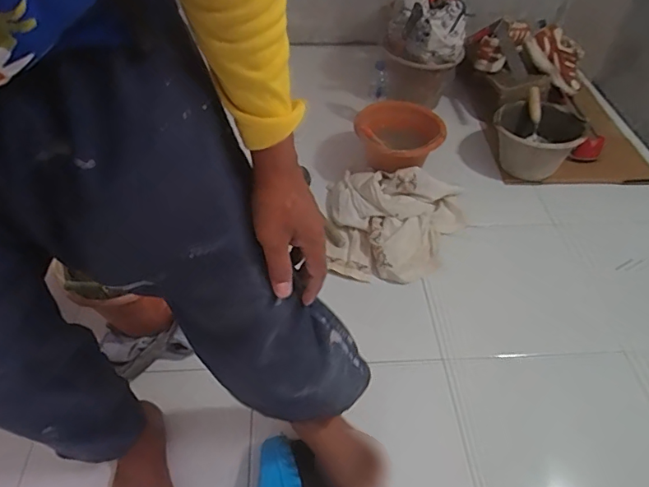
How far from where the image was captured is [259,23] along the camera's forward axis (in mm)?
399

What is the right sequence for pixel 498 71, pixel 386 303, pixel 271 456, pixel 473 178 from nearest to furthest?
pixel 271 456 → pixel 386 303 → pixel 473 178 → pixel 498 71

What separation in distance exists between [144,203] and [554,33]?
1.598 m

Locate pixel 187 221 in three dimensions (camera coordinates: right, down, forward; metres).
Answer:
(-0.127, -0.020, 0.457)

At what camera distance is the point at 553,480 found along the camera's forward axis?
6.903 ft

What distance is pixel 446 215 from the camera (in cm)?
139.7

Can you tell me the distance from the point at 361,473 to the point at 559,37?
1496mm

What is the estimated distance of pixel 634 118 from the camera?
173.7 centimetres

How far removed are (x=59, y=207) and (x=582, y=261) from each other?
136.0 centimetres

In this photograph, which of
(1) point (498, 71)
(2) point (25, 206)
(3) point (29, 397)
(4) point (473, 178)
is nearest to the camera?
(2) point (25, 206)

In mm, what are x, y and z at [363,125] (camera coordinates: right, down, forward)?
(117, -348, 1455)

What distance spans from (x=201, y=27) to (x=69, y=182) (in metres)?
0.177

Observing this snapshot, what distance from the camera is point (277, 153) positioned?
18.56 inches

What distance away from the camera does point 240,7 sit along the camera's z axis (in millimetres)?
390

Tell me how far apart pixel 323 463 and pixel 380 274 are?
525 mm

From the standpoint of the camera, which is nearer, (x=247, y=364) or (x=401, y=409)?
(x=247, y=364)

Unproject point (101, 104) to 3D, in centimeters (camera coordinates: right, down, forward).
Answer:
(-18.0, -11.3, 39.8)

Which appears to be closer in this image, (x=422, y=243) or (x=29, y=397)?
(x=29, y=397)

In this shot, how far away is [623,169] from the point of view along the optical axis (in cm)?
155.6

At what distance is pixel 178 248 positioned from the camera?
1.540 ft

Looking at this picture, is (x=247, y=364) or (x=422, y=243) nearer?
(x=247, y=364)

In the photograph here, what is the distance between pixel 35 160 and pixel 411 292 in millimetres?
923

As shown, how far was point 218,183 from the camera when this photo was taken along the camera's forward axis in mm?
462
